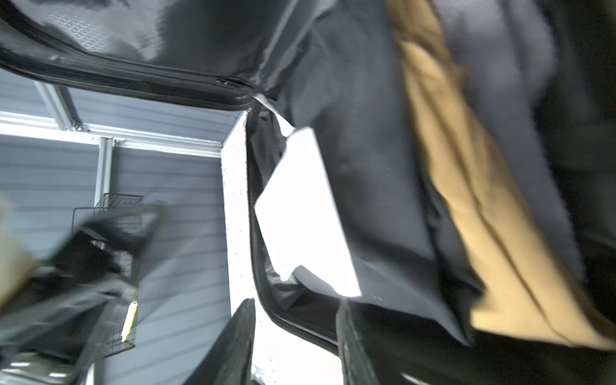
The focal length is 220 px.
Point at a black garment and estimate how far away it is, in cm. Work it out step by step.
Location: (341, 95)
Edges: (316, 20), (418, 315)
Size in pixels = sqrt((418 - 316)**2 + (315 - 20)**2) = 312 px
Real size ~ 22.3 cm
Depth = focal length * real size / size in pixels = 220 * 22.3 / 312 = 15.7 cm
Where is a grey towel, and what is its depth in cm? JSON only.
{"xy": [499, 34], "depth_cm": 12.9}
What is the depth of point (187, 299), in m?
0.732
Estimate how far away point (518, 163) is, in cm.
12.6
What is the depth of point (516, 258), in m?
0.110
